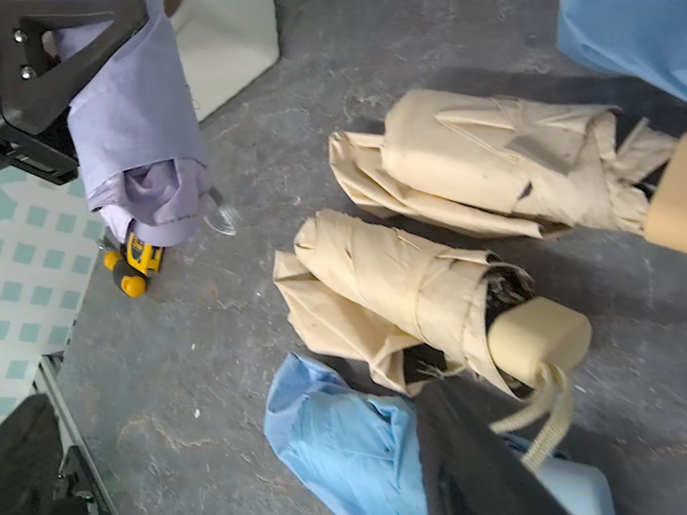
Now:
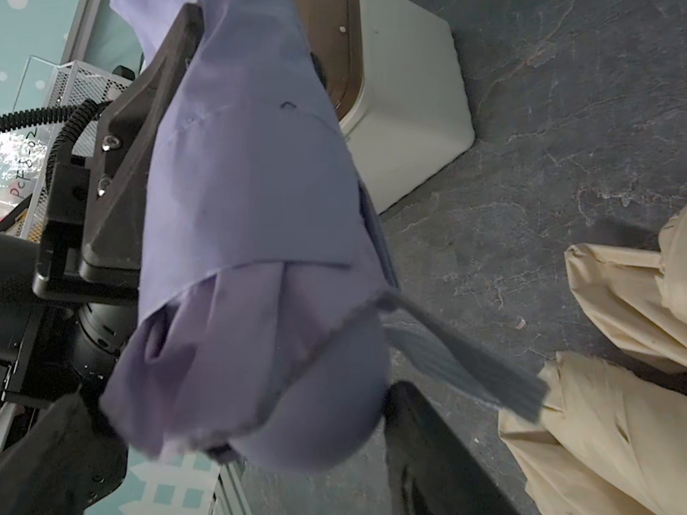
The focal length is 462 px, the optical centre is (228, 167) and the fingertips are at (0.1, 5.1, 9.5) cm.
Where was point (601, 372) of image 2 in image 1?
[341, 218]
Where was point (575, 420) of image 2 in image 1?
[322, 253]
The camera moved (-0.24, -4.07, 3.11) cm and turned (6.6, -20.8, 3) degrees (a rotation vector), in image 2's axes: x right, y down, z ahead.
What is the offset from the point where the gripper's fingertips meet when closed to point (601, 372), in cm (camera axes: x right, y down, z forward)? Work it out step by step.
Same point in image 1: (341, 218)
Lens distortion: small, but non-square pixels can throw off triangulation
Depth by eye ~ 25.2 cm
Right of the camera ~ 20.4 cm
Down from the camera ~ 10.5 cm
From the fingertips = (right, down, depth) - fingertips = (20.4, 10.5, 25.2) - (0.1, 5.1, 9.5) = (20.3, 5.4, 15.7) cm
Between the fingers? no
